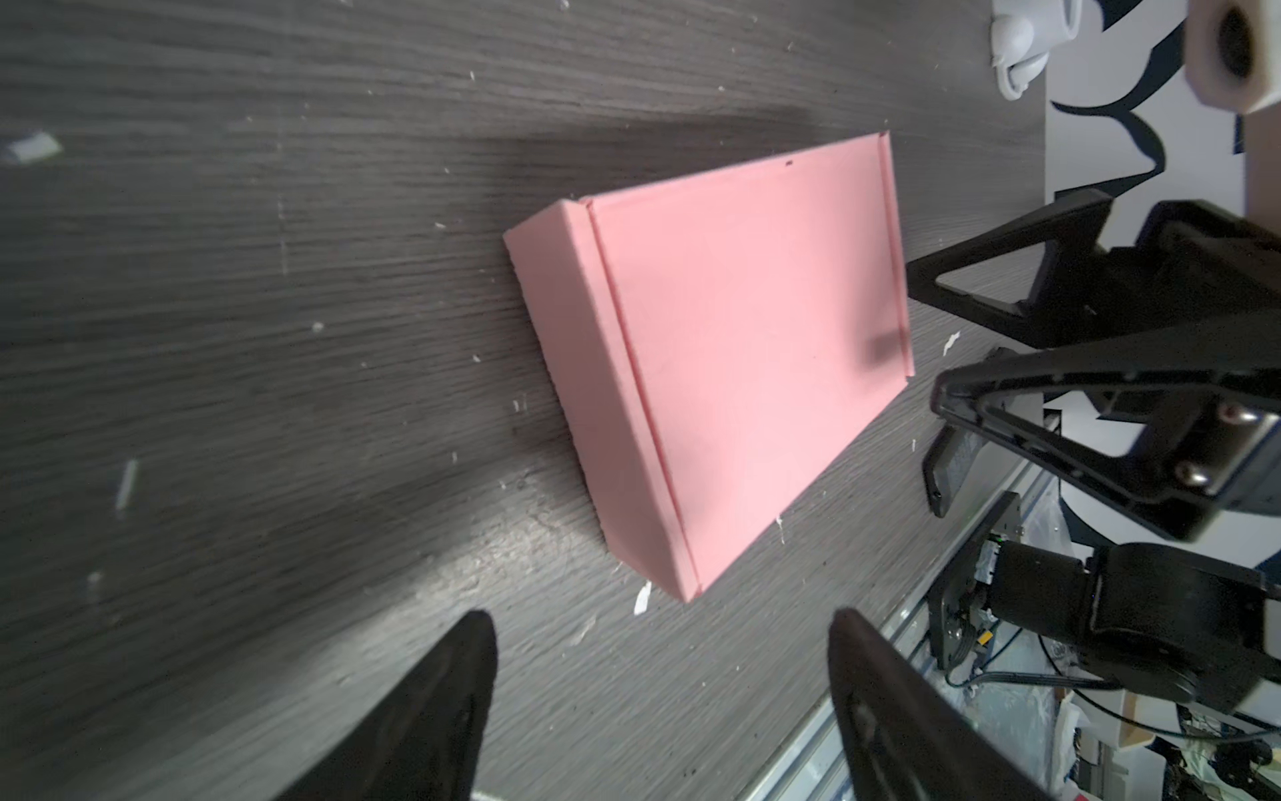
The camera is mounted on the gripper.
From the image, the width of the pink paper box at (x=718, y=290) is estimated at 10.0 centimetres.
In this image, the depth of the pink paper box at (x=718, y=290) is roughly 12.5 centimetres.
